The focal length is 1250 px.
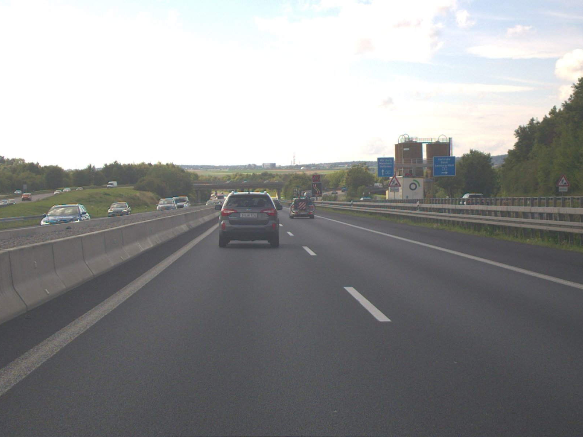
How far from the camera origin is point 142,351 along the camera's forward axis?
12.3 meters

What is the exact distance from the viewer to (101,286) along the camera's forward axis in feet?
69.7

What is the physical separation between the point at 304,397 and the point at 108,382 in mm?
1773

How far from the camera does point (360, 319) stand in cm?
1559

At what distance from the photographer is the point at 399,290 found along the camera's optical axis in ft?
67.5

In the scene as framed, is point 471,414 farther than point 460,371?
No

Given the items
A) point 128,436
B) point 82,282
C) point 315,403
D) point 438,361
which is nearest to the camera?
point 128,436

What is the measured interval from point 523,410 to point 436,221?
57.7 metres

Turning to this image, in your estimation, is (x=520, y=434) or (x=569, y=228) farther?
(x=569, y=228)

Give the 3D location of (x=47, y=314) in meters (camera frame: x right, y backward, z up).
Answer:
(-3.16, -16.13, -1.24)

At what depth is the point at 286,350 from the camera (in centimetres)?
1263

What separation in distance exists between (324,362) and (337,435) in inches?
143

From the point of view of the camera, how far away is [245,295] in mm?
19424

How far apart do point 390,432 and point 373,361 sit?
143 inches

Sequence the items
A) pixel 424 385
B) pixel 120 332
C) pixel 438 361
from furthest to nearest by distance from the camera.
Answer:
pixel 120 332, pixel 438 361, pixel 424 385

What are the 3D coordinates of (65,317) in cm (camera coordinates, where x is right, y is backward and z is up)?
(-285, -1574, -125)

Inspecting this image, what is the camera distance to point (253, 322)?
50.4 feet

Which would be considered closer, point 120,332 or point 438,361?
point 438,361

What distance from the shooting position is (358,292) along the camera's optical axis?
2007 cm

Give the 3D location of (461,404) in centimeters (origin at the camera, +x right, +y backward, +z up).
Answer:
(127, -932, -137)

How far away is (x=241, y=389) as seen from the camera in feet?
32.6

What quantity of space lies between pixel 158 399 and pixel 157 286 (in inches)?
476

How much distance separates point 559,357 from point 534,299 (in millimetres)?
6592
